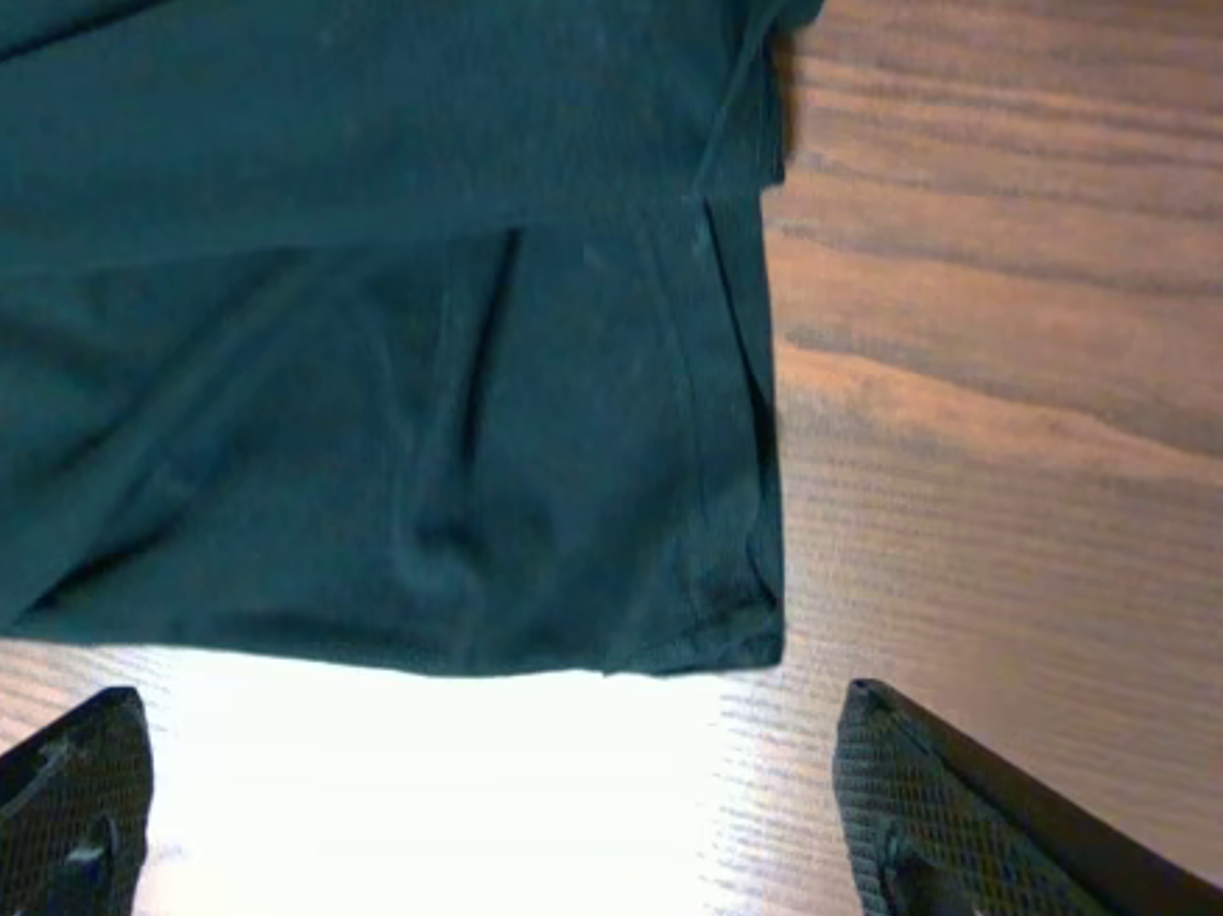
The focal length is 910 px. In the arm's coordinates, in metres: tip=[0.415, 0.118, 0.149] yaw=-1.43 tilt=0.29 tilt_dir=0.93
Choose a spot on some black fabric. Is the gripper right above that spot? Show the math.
Black fabric: pixel (188, 286)
Spot straight below the gripper: (608, 428)
Error right in the picture ≈ -0.122 m
Error up in the picture ≈ 0.036 m
Picture right, in the arm's axes = (cos(yaw), sin(yaw)) = (cos(-1.43), sin(-1.43)) = (0.140, -0.990)
Picture up, in the arm's axes = (-sin(yaw), cos(yaw)) = (0.990, 0.140)
Move = error right × picture right + error up × picture up = -0.122 × (0.140, -0.990) + 0.036 × (0.990, 0.140) = (0.019, 0.126) m
Goal = tip + move = (0.415, 0.118) + (0.019, 0.126) = (0.434, 0.244) m
Distance to move = √(0.019² + 0.126²) = 0.127 m
Lined up (within 0.02 m)? 0.127 ≥ 0.02, so no
